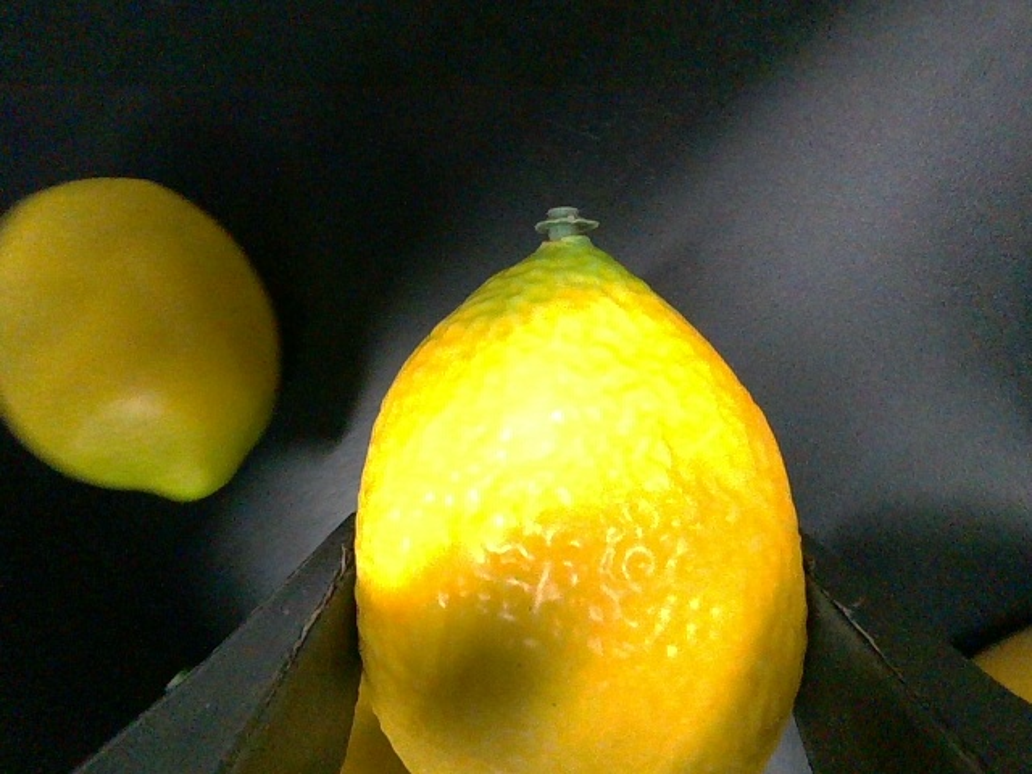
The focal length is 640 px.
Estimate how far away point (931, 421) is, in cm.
13.2
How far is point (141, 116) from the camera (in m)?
0.172
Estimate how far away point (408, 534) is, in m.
0.074
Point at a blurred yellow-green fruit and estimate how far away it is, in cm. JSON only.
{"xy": [129, 339], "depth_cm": 12.6}
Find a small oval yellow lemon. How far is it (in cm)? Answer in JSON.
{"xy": [581, 484], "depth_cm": 6.9}
